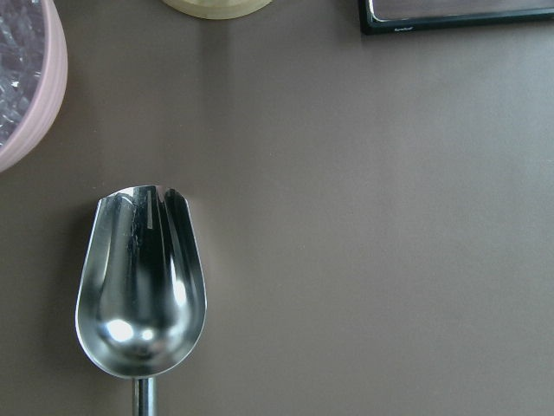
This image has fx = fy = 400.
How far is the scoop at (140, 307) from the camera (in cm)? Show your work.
Real size ≈ 14.9 cm
Edge pixels: (128, 378), (163, 187)
Size in the image = √((163 − 128)² + (378 − 187)²) = 194 px
Distance from the camera = focal length × real size ÷ size in the image = 400 × 14.9 ÷ 194 = 30.7 cm
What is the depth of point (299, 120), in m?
0.35
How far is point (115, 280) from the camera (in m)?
0.32
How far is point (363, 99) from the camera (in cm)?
34.9
